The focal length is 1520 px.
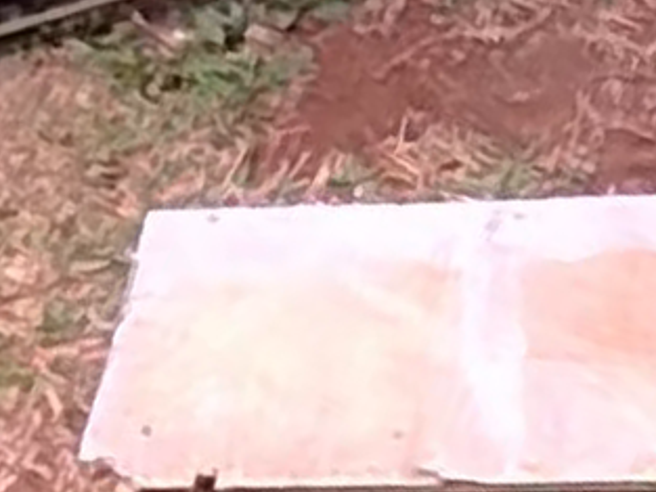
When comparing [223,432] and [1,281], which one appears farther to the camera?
[1,281]

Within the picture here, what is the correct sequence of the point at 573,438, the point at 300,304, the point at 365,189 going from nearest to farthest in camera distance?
1. the point at 573,438
2. the point at 300,304
3. the point at 365,189

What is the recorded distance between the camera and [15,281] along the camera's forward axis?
4.424 feet

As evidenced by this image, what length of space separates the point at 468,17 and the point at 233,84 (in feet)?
0.830

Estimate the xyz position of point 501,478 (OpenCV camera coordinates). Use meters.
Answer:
(0.128, 0.171, 1.123)

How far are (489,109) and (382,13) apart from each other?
18.8cm

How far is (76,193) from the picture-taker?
56.20 inches

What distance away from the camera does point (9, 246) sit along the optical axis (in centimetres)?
138.0

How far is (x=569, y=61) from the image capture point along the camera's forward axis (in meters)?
1.491

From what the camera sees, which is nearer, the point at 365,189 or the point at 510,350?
the point at 510,350

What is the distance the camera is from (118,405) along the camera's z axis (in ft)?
4.046

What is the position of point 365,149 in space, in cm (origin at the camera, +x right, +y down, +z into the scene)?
(3.6, -9.2, 144.8)

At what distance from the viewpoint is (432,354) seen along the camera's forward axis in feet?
3.997

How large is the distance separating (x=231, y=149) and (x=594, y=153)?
0.346 meters

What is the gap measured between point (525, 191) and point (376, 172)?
146mm

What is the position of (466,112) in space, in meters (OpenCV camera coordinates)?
(0.136, -0.132, 1.483)

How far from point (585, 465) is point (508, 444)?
60 mm

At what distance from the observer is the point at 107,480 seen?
1184 mm

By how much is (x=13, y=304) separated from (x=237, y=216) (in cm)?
21.0

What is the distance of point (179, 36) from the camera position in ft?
5.265

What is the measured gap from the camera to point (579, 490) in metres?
1.110

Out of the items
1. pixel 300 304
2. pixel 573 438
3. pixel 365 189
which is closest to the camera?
pixel 573 438
